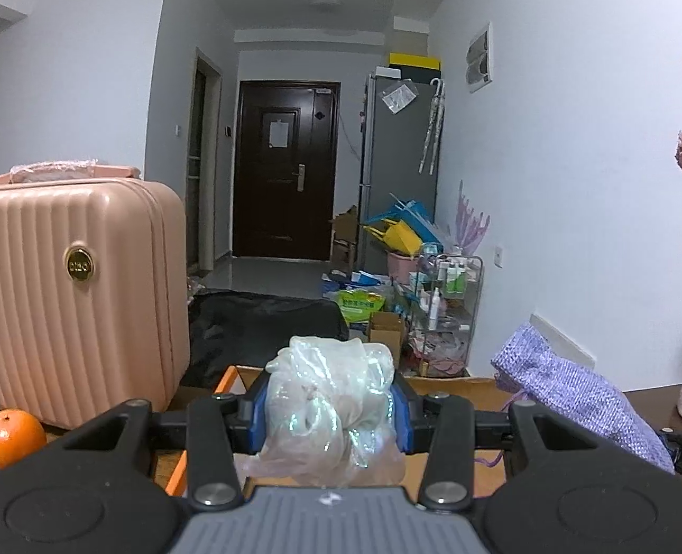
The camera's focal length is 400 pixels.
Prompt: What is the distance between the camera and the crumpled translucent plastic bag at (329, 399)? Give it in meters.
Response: About 0.121 m

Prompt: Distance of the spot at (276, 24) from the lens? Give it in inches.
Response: About 142.1 in

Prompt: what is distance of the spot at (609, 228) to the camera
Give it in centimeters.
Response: About 89.8 cm

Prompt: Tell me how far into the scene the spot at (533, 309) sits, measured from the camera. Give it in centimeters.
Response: About 132.5 cm

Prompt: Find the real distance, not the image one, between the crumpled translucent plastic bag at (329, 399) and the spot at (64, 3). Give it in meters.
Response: About 3.413 m

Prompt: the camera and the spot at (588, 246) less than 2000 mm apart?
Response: Yes

